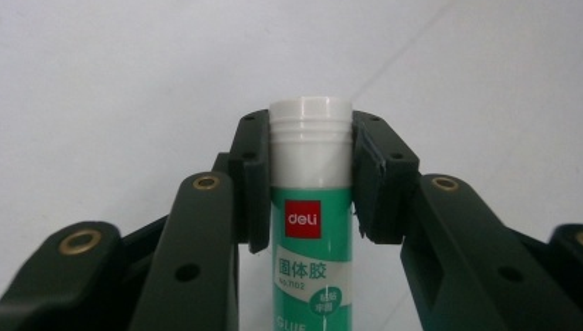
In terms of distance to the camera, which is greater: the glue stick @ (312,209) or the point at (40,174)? point at (40,174)
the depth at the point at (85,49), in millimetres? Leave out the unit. 200
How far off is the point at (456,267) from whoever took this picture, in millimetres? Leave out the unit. 58
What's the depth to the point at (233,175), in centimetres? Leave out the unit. 8.2
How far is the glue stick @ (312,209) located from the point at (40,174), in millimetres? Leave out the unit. 167
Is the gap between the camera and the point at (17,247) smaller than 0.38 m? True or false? true
